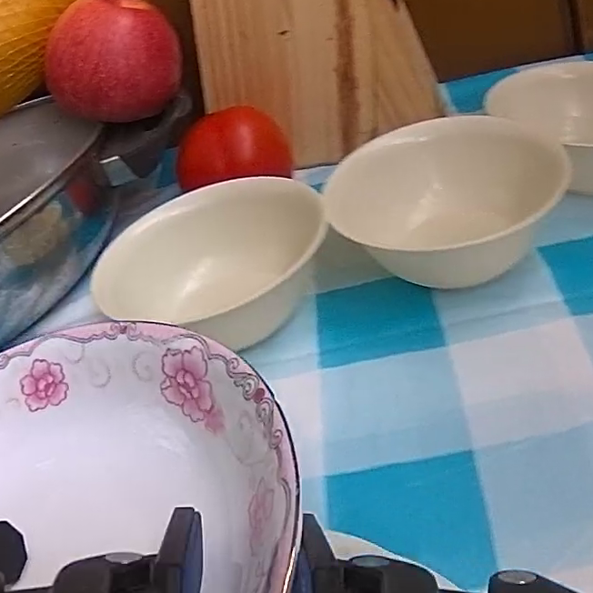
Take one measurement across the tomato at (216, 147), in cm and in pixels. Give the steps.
Actual size ≈ 6.3 cm
Endpoints: (179, 152), (286, 138)
Size in the image = sqrt((286 - 179)^2 + (152 - 138)^2) = 108 px
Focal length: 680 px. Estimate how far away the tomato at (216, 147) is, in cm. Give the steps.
Depth = focal length * actual size / size in the image = 680 * 6.3 / 108 = 39.7 cm
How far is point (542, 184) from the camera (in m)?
0.278
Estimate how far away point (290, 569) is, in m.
0.118
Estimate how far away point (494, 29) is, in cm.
42.5
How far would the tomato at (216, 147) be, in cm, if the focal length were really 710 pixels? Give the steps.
Depth = focal length * actual size / size in the image = 710 * 6.3 / 108 = 41.4 cm
